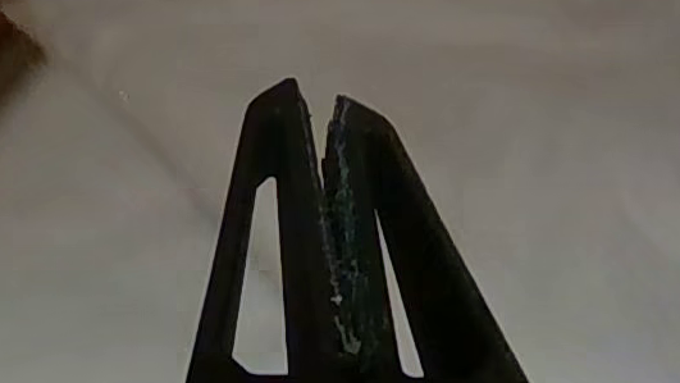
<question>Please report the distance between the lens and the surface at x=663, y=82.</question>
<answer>Roughly 83.9 centimetres.</answer>
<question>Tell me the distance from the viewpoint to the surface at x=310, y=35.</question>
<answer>Roughly 88.2 centimetres.</answer>
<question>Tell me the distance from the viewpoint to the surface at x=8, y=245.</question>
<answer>It's 75.3 centimetres away.</answer>
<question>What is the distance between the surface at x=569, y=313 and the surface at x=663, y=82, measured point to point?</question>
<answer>About 36.3 centimetres apart.</answer>
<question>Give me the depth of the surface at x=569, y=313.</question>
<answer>I'd estimate 57.5 centimetres.</answer>
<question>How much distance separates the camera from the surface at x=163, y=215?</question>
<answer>Its depth is about 78.6 centimetres.</answer>
